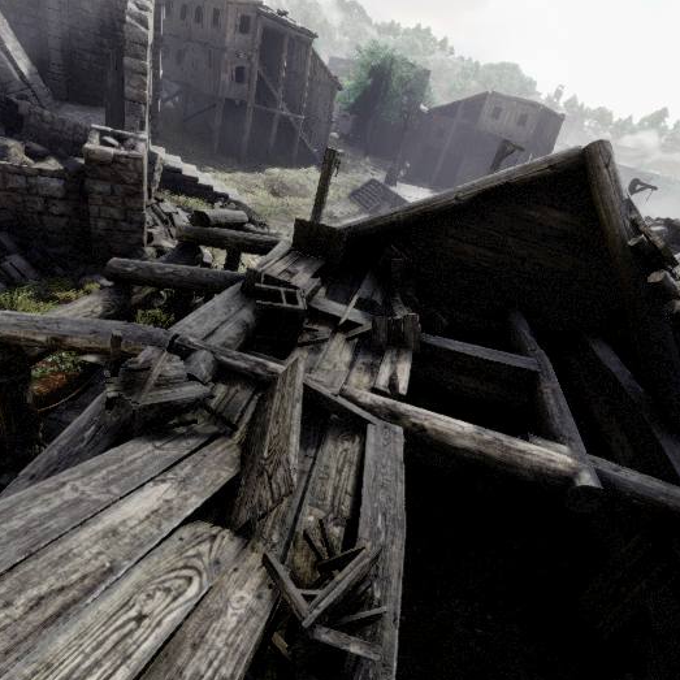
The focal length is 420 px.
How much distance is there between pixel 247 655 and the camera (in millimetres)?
1997

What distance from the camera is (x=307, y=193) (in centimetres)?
2733

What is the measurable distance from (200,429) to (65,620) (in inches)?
80.9

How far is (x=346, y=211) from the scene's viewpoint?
2603 cm

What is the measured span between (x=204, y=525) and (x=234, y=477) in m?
0.69

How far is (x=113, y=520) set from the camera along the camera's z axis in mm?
2368

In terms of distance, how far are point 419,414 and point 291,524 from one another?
1.94 m

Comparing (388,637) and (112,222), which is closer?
(388,637)

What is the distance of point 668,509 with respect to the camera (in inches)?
181

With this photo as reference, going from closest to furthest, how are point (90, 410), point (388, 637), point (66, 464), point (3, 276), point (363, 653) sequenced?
1. point (363, 653)
2. point (388, 637)
3. point (66, 464)
4. point (90, 410)
5. point (3, 276)

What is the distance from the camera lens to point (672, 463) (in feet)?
16.9

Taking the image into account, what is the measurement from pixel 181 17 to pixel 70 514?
121ft

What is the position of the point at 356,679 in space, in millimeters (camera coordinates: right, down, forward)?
(89, 1748, 2188)

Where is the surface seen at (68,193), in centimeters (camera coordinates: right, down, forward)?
(-700, -380, 1081)

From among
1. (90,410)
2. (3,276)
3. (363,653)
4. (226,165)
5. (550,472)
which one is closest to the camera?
(363,653)

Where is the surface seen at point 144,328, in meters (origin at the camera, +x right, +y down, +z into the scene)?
(-2.23, -0.14, 4.81)

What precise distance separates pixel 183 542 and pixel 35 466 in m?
1.52

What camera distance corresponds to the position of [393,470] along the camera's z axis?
3895 mm

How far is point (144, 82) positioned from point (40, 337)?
14.9 metres

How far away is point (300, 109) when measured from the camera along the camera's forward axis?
32.0 m

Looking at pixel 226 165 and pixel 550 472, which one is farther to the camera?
pixel 226 165

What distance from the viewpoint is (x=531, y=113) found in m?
35.2

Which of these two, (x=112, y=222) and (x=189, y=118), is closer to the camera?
(x=112, y=222)
